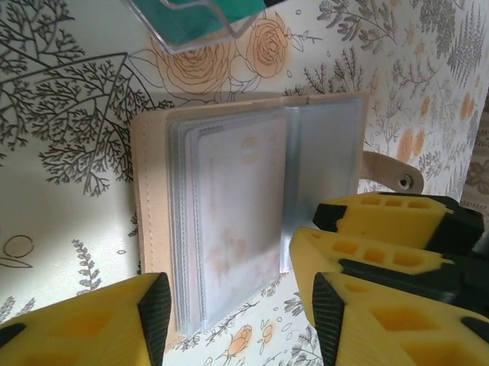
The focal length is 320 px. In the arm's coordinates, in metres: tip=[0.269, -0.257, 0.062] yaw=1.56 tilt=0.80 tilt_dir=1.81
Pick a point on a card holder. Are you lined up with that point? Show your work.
Card holder: at (147, 219)
Going straight down, the gripper lands at: (169, 243)
Error right in the image: about -0.007 m
Error up in the image: about 0.012 m
Image right, in the arm's axes = (cos(yaw), sin(yaw)) = (cos(1.56), sin(1.56)) = (0.011, 1.000)
Image up, in the arm's axes = (-sin(yaw), cos(yaw)) = (-1.000, 0.011)
Move = error right * image right + error up * image up = -0.007 * (0.011, 1.000) + 0.012 * (-1.000, 0.011) = (-0.012, -0.007) m
Target = tip + move = (0.269, -0.257) + (-0.012, -0.007) = (0.257, -0.264) m
Distance to move = sqrt((-0.012)^2 + (-0.007)^2) = 0.014 m
Lined up (within 0.02 m)? 0.014 < 0.02, so yes
